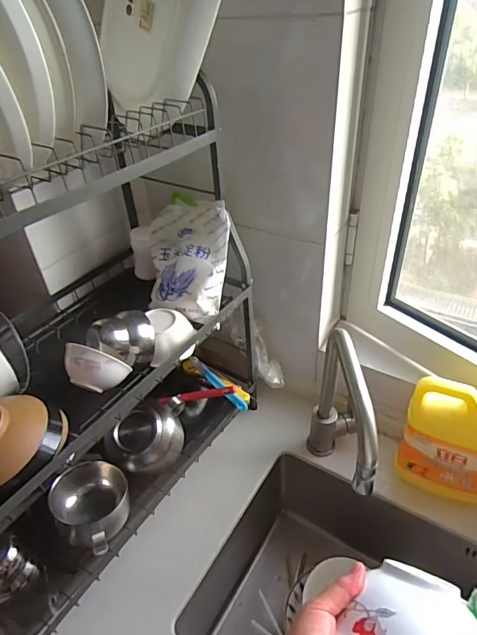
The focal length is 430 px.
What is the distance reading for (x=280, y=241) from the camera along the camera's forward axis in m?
0.832

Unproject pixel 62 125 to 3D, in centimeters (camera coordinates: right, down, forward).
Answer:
(-16.8, -18.4, 40.7)

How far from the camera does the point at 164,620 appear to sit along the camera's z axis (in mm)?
590

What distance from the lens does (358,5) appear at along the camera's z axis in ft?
1.712

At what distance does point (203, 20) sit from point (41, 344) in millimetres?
483

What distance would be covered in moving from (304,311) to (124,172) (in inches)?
21.59

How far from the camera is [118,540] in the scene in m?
0.622

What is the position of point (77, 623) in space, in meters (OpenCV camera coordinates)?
(-0.220, 0.419, 0.582)

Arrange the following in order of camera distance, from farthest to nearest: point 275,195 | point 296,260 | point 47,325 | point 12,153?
1. point 296,260
2. point 275,195
3. point 47,325
4. point 12,153

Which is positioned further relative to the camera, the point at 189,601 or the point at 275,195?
the point at 275,195

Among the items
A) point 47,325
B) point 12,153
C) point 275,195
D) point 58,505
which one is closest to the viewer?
point 12,153

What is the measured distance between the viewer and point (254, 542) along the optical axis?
2.809ft

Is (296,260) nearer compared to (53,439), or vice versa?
(53,439)

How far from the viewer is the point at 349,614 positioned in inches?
14.94

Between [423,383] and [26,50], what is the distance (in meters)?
0.620

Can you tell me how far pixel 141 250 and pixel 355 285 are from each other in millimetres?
407

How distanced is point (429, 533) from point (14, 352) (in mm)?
818

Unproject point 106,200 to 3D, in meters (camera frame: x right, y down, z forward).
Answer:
(-0.230, -0.202, 0.738)

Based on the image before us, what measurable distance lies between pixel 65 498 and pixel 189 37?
25.28 inches

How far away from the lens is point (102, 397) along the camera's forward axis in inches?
21.95

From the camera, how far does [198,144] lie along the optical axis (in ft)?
1.799

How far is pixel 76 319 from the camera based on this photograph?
27.07 inches

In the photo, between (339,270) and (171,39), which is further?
(339,270)
